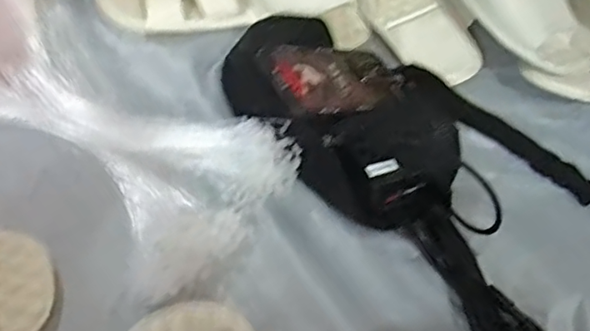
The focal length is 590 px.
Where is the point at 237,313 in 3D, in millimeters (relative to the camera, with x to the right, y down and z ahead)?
(-42, 109, 434)

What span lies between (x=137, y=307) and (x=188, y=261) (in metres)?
0.048

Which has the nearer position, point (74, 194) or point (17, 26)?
point (74, 194)

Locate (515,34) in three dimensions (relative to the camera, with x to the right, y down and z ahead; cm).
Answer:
(22.4, -13.3, 58.1)

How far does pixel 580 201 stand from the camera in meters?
0.522

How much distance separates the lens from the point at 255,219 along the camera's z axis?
0.494 m

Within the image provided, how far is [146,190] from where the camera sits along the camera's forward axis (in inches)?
19.94

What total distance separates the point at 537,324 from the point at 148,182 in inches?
13.30

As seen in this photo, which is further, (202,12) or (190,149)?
(202,12)

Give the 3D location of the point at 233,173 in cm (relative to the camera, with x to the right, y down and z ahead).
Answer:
(-5.2, 0.7, 50.5)

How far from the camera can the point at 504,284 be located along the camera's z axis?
0.457 metres

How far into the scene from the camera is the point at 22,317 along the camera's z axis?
43.4 centimetres

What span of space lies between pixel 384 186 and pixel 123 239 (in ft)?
0.703

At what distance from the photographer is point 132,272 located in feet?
1.486

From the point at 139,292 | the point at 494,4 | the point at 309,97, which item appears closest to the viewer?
the point at 139,292

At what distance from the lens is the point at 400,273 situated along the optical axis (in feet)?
1.544

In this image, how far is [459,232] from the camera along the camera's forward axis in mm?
479

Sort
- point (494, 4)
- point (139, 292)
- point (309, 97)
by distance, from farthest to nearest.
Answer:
point (494, 4)
point (309, 97)
point (139, 292)

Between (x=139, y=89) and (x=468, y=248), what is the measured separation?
34.9cm

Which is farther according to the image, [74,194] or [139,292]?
[74,194]

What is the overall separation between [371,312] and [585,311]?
169mm

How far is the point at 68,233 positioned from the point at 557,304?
398mm

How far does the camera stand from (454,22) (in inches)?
25.18
